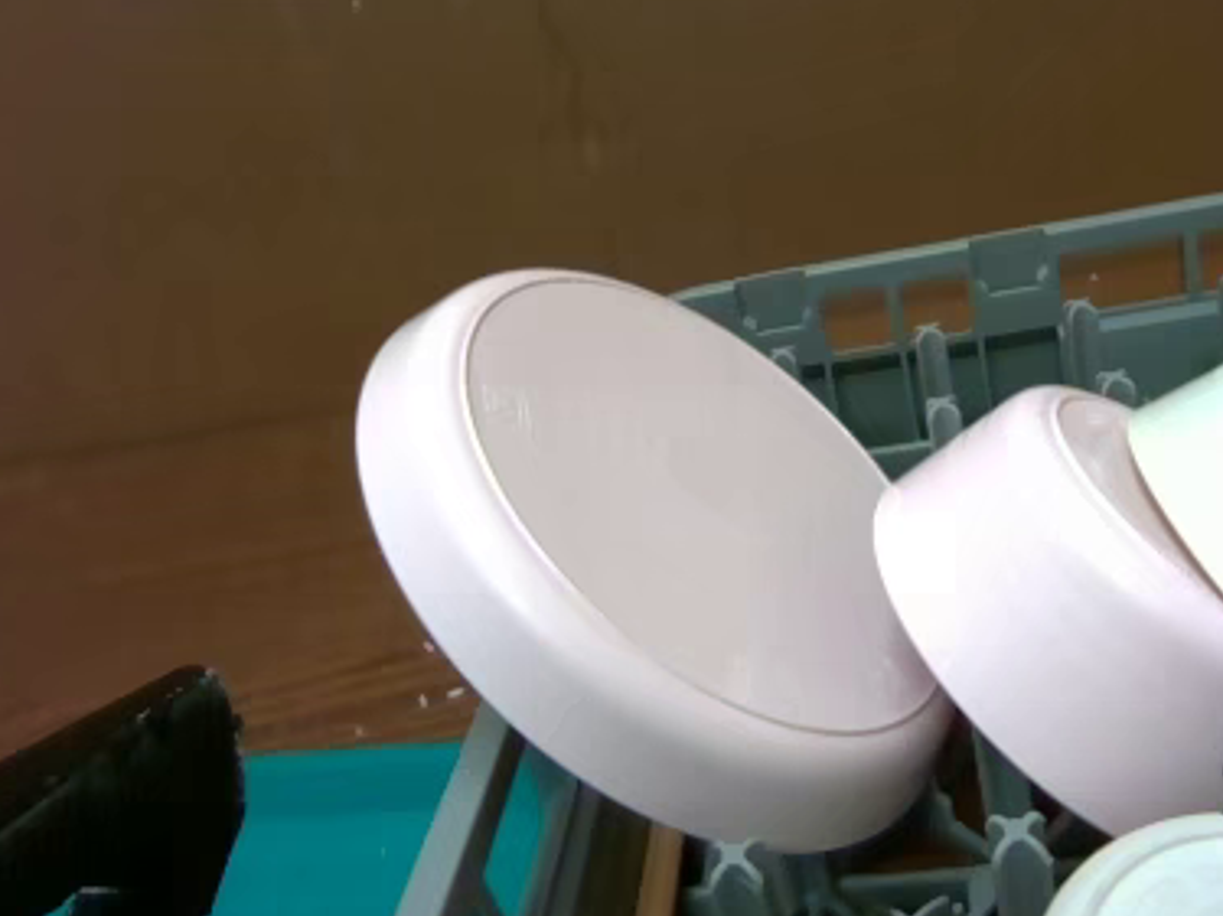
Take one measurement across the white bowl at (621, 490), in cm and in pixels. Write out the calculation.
Actual size ≈ 16.6 cm
Edge pixels: (418, 316), (904, 803)
Apparent size = √((904 - 418)² + (803 - 316)²) = 688 px
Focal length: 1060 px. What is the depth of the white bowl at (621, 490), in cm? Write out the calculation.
Distance from the camera = focal length · actual size / apparent size = 1060 · 16.6 / 688 = 25.6 cm
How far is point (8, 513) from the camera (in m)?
0.66
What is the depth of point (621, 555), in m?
0.24
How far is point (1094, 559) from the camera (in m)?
0.22
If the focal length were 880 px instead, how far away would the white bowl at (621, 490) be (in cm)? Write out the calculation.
Distance from the camera = focal length · actual size / apparent size = 880 · 16.6 / 688 = 21.2 cm
